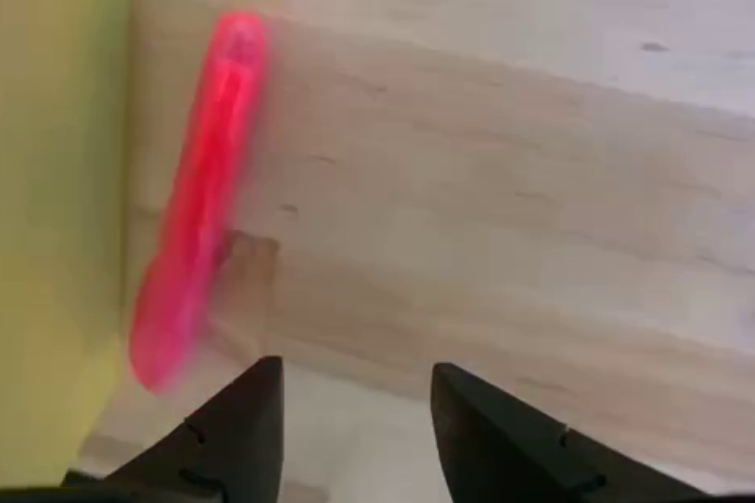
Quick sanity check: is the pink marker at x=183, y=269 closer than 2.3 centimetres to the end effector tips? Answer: No
